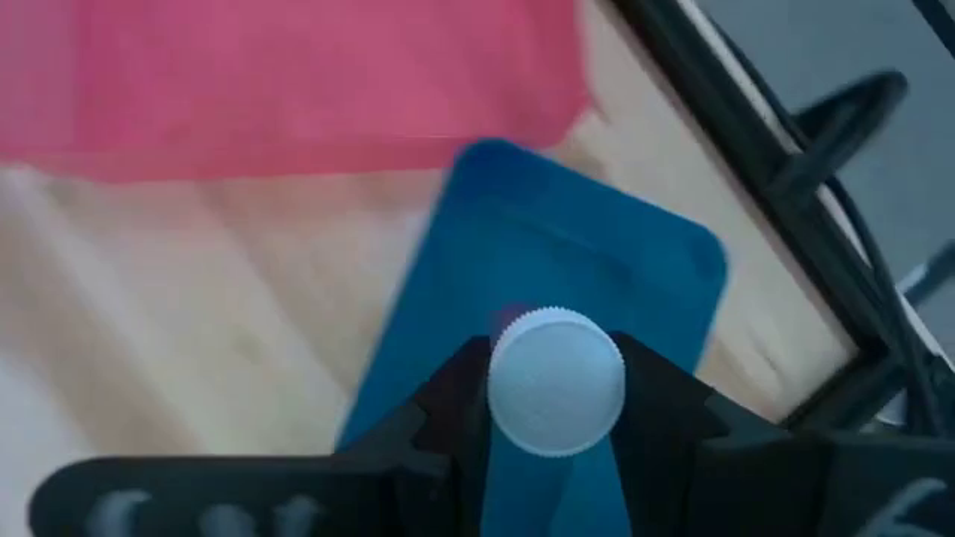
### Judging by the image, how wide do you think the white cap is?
0.023 metres

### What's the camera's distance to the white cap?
0.083 metres

